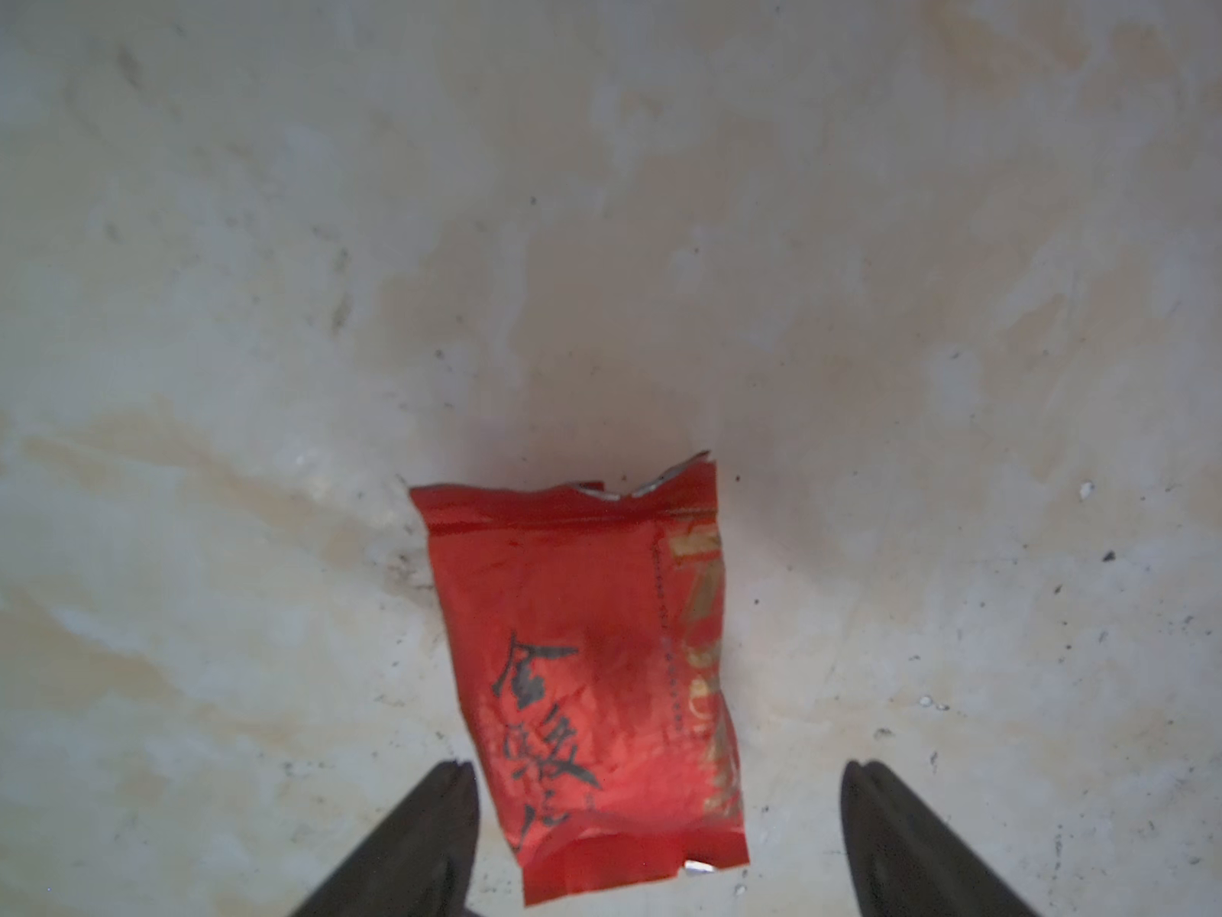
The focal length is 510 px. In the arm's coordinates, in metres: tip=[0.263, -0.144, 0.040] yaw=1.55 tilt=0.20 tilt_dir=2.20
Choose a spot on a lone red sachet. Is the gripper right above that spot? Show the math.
Lone red sachet: pixel (592, 676)
Spot straight below the gripper: (641, 756)
Gap right in the image ≈ -0.009 m
Gap up in the image ≈ 0.017 m
Image right, in the arm's axes = (cos(yaw), sin(yaw)) = (cos(1.55), sin(1.55)) = (0.021, 1.000)
Image up, in the arm's axes = (-sin(yaw), cos(yaw)) = (-1.000, 0.021)
Move = gap right × image right + gap up × image up = -0.009 × (0.021, 1.000) + 0.017 × (-1.000, 0.021) = (-0.017, -0.009) m
Target = tip + move = (0.263, -0.144) + (-0.017, -0.009) = (0.246, -0.153) m
Distance to move = √((-0.017)² + (-0.009)²) = 0.019 m
Lined up (within 0.02 m)? 0.019 < 0.02, so yes
